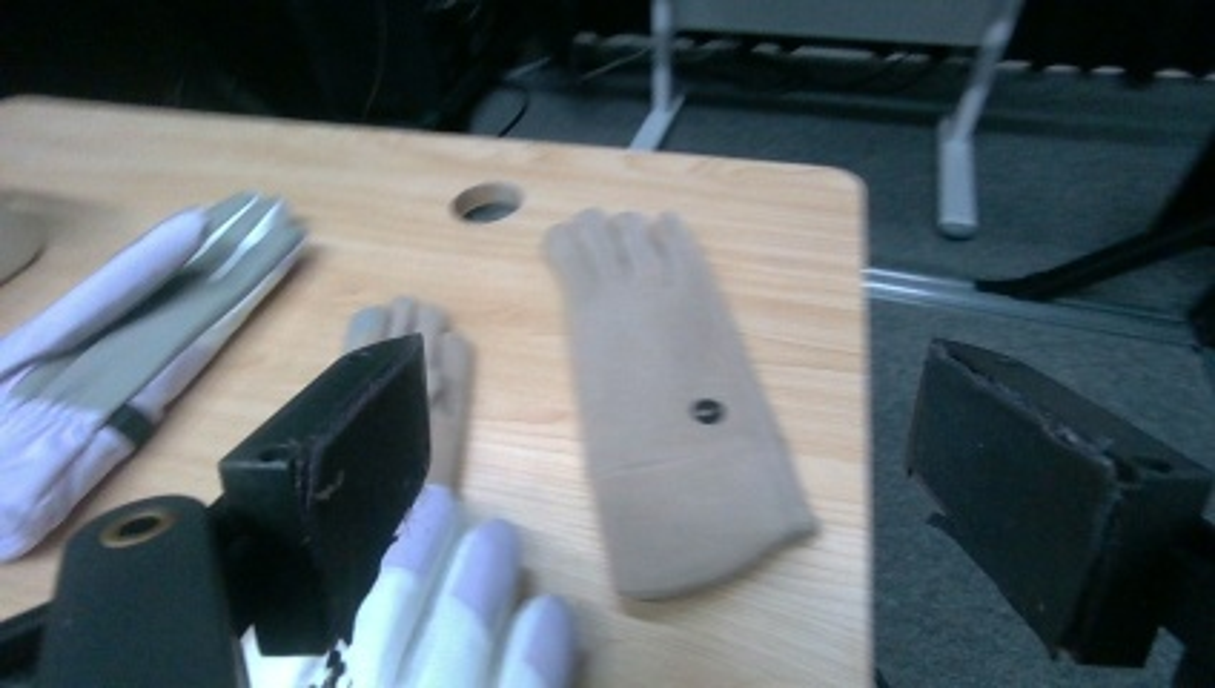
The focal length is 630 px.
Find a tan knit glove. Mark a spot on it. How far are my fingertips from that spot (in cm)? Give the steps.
Where the fingertips would meet: at (655, 379), depth ≈ 11.2 cm
Tan knit glove: at (666, 394), depth ≈ 29.3 cm
Forward = object depth - fingertip depth = 29.3 - 11.2 = 18.1 cm
Right of the fingertips ≈ 1.9 cm
Down from the fingertips ≈ 1.7 cm
Straight-line distance = √(forward² + right² + down²) = √(18.1² + 1.9² + 1.7²) = 18.3 cm
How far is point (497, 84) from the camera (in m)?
1.953
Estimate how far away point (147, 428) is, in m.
0.302
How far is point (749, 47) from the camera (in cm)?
206.5
